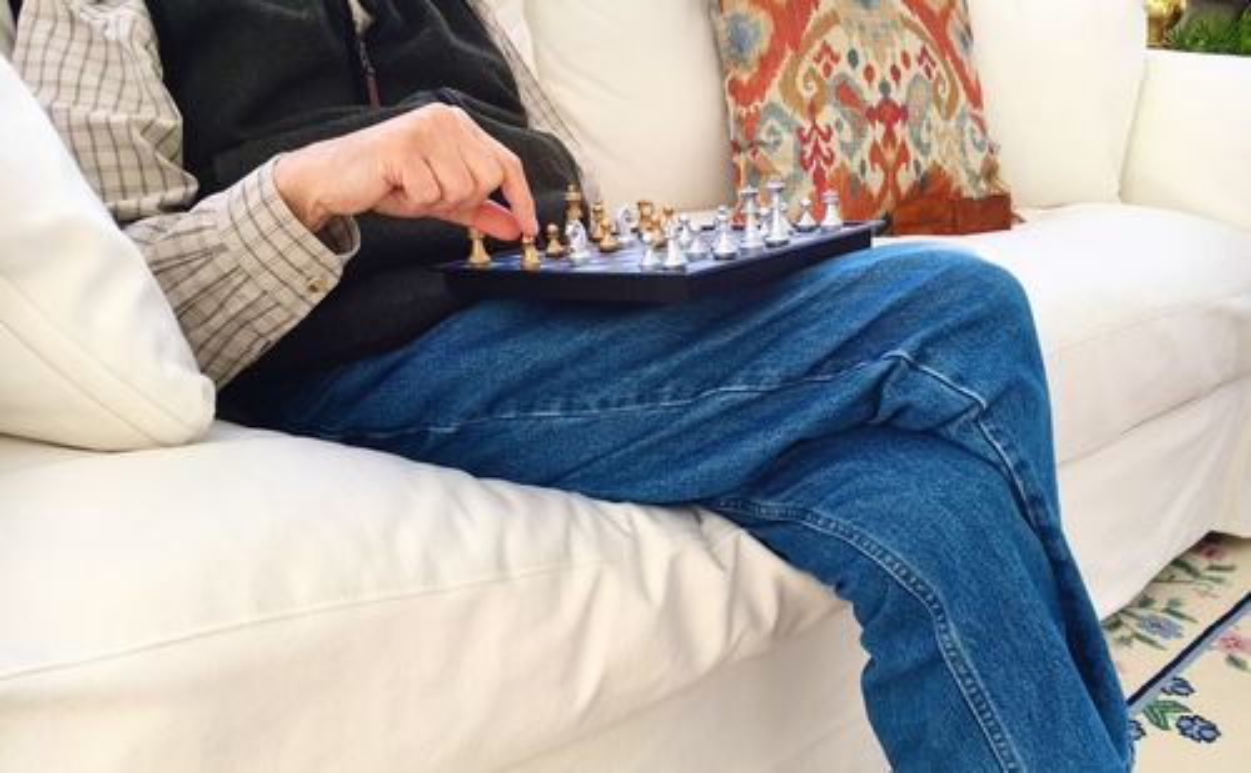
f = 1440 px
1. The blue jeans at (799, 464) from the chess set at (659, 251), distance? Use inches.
About 6.3 inches.
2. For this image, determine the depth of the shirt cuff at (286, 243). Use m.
0.901 metres from the camera.
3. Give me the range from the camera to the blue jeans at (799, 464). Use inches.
The camera is 34.9 inches from the blue jeans at (799, 464).
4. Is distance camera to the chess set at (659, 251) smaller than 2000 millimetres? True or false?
true
